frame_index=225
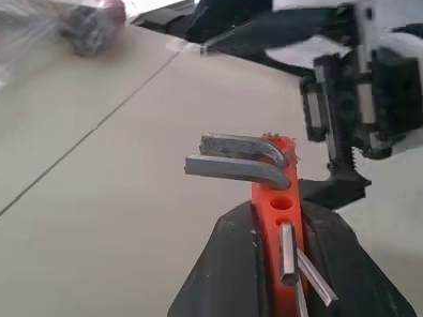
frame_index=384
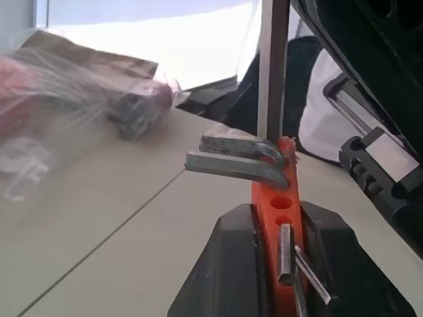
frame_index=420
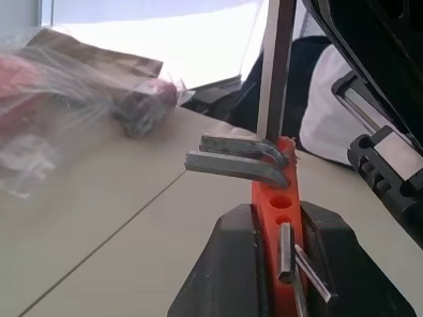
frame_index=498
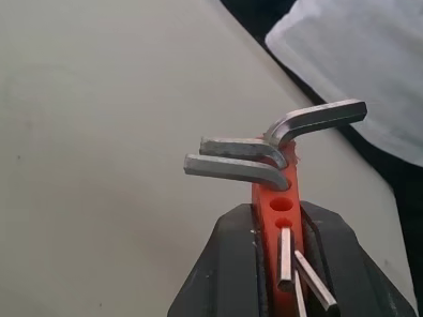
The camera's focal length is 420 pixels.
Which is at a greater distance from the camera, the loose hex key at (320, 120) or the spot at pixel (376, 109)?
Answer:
the spot at pixel (376, 109)
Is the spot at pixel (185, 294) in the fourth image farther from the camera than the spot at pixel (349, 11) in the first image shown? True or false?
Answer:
false
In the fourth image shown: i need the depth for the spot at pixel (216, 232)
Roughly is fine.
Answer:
8 centimetres
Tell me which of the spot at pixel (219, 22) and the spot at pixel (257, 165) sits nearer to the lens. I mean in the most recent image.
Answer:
the spot at pixel (257, 165)
